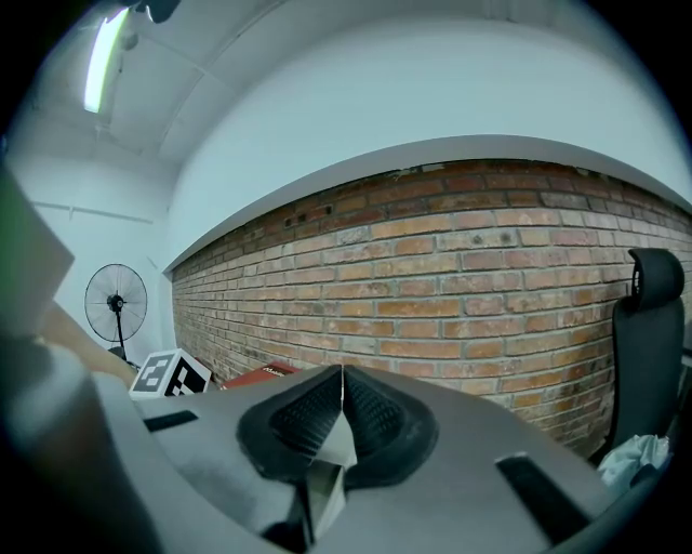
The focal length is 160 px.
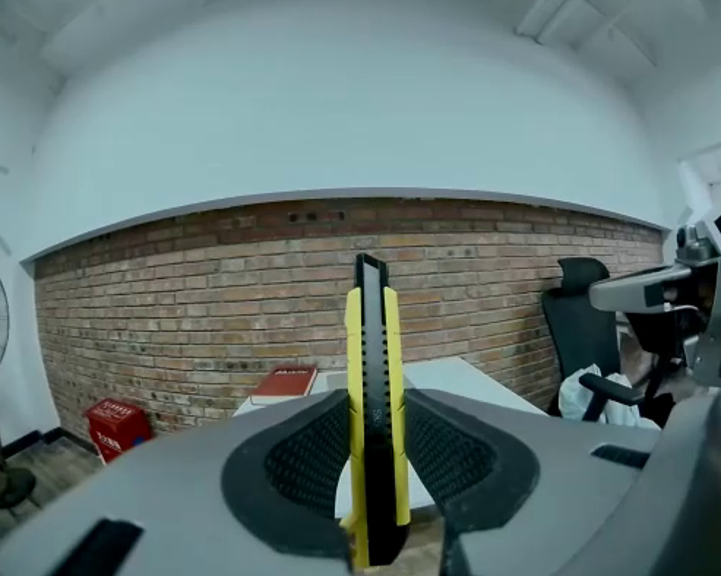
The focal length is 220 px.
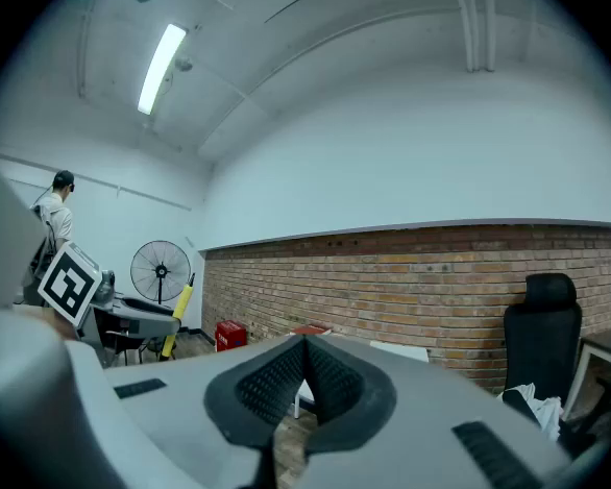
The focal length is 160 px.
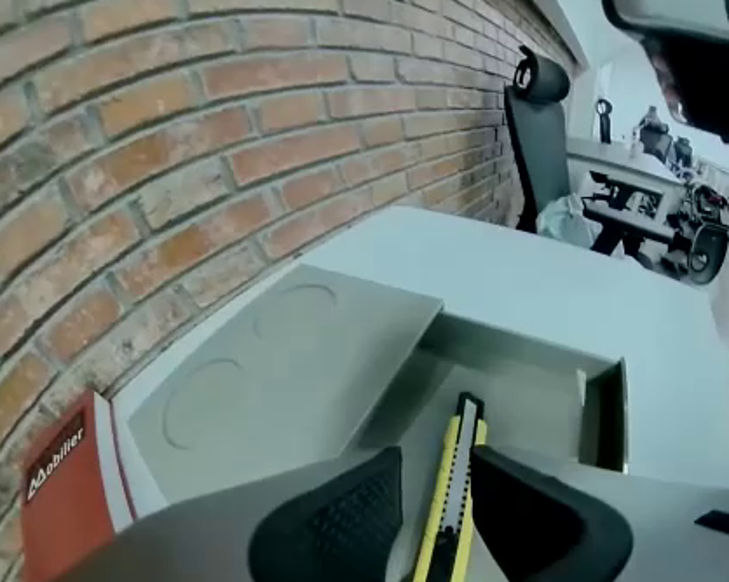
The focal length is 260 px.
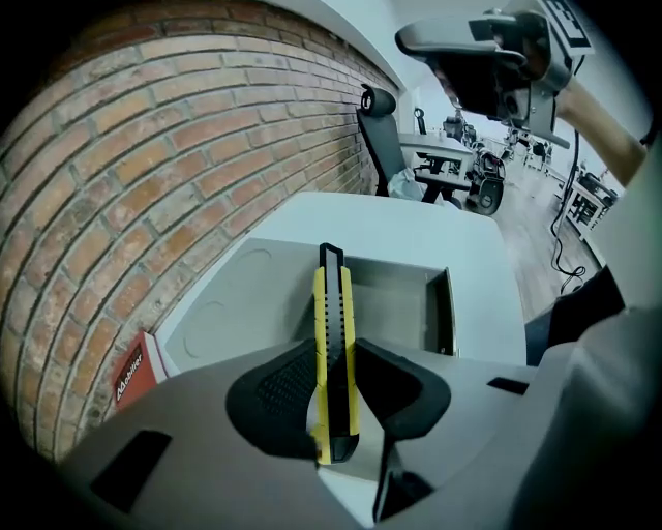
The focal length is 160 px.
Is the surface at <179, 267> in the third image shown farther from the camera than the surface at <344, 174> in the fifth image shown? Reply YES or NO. YES.
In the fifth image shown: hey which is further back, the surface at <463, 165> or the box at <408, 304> The surface at <463, 165>.
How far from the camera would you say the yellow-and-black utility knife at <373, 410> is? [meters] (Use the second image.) 0.105 m.
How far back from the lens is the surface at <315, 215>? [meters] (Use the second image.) 0.821 m.
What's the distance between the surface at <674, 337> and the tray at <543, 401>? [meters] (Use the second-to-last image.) 0.193 m.
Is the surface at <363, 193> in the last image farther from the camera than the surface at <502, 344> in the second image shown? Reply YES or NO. YES.
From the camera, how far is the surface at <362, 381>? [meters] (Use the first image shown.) 0.083 m.
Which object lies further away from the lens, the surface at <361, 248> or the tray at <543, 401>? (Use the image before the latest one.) The surface at <361, 248>.
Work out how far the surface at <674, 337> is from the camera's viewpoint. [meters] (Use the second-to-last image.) 0.156 m.
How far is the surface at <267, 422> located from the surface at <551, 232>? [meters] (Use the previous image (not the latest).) 0.793 m.
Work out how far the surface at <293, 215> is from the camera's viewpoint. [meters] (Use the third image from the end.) 1.135 m.
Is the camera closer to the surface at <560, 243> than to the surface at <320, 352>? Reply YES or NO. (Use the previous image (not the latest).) NO.
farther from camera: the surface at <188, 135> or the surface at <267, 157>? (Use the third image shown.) The surface at <188, 135>.
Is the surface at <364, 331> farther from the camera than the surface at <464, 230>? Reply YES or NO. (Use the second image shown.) NO.
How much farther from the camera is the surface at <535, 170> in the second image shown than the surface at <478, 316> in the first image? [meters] 0.381 m.
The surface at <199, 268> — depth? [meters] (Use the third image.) 2.266 m.
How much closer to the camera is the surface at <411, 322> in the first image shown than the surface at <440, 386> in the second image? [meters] 0.204 m.
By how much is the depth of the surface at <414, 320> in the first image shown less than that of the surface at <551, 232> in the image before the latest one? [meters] 0.206 m.
